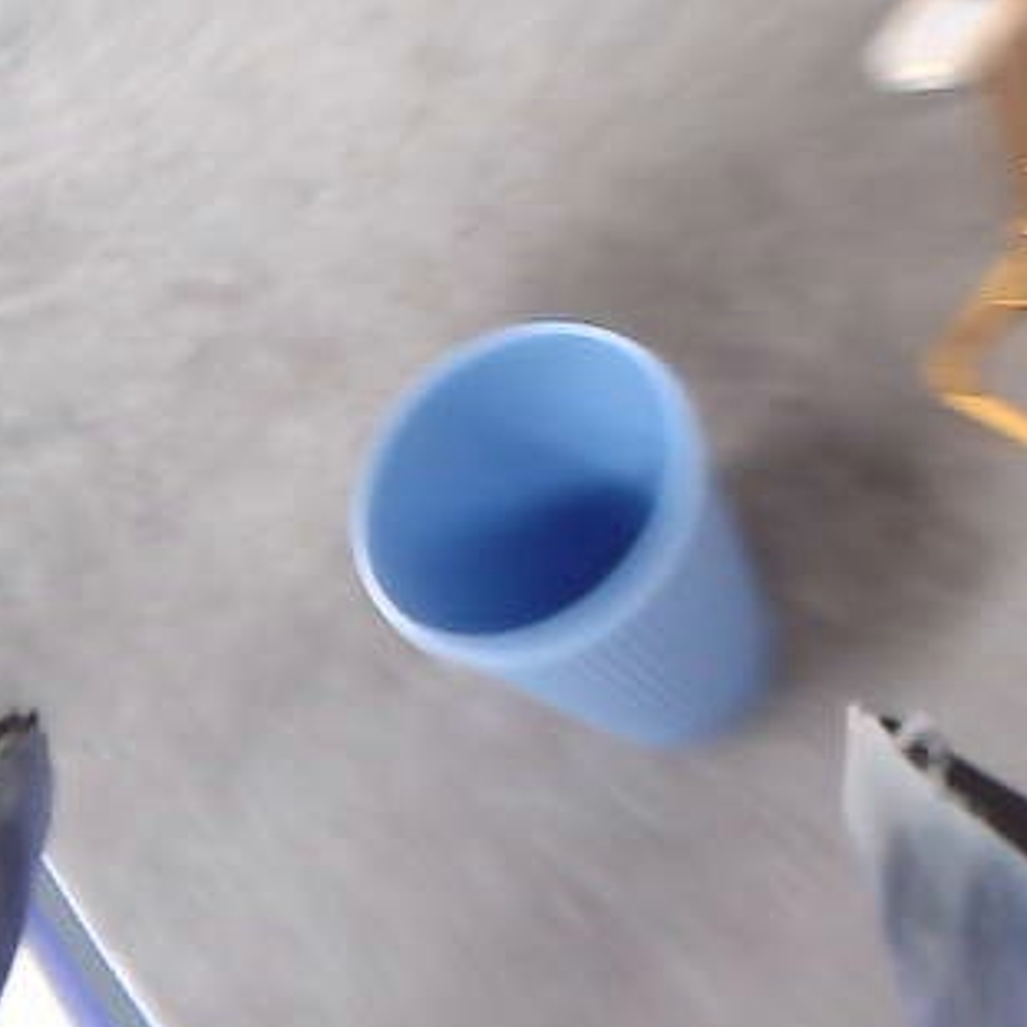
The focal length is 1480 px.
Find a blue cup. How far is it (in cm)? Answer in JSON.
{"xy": [543, 533], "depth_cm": 39.7}
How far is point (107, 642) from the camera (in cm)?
50.1
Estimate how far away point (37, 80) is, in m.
0.676
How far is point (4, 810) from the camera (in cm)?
11.7
